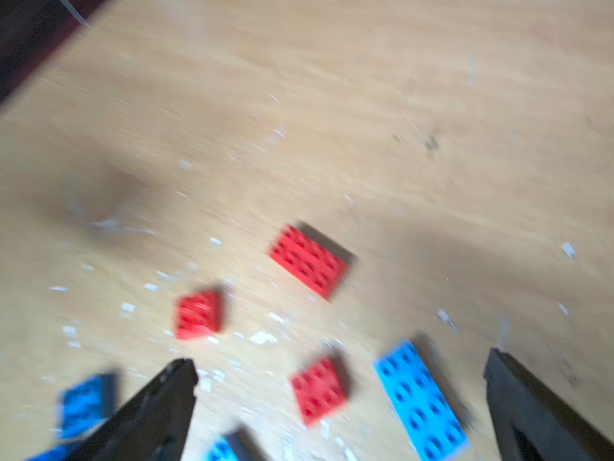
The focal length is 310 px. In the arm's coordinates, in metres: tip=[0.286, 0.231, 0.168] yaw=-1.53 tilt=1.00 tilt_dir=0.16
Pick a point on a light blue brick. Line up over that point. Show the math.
Light blue brick: pixel (437, 436)
Spot straight below the gripper: (369, 383)
Gap right in the image: about 0.041 m
Gap up in the image: about -0.026 m
Image right, in the arm's axes = (cos(yaw), sin(yaw)) = (cos(-1.53), sin(-1.53)) = (0.041, -0.999)
Image up, in the arm's axes = (-sin(yaw), cos(yaw)) = (0.999, 0.041)
Move = gap right * image right + gap up * image up = 0.041 * (0.041, -0.999) + (-0.026) * (0.999, 0.041) = (-0.024, -0.042) m
Goal = tip + move = (0.286, 0.231) + (-0.024, -0.042) = (0.262, 0.189) m
Length of the move = sqrt((-0.024)^2 + (-0.042)^2) = 0.048 m
Lined up to begin with (within 0.02 m)? 0.048 >= 0.02, so no
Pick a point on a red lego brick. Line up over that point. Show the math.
Red lego brick: pixel (298, 253)
Spot straight below the gripper: (369, 383)
Gap right in the image: about -0.054 m
Gap up in the image: about 0.088 m
Image right, in the arm's axes = (cos(yaw), sin(yaw)) = (cos(-1.53), sin(-1.53)) = (0.041, -0.999)
Image up, in the arm's axes = (-sin(yaw), cos(yaw)) = (0.999, 0.041)
Move = gap right * image right + gap up * image up = -0.054 * (0.041, -0.999) + 0.088 * (0.999, 0.041) = (0.086, 0.058) m
Goal = tip + move = (0.286, 0.231) + (0.086, 0.058) = (0.372, 0.289) m
Length of the move = sqrt(0.086^2 + 0.058^2) = 0.104 m
Lined up to begin with (within 0.02 m)? 0.104 >= 0.02, so no
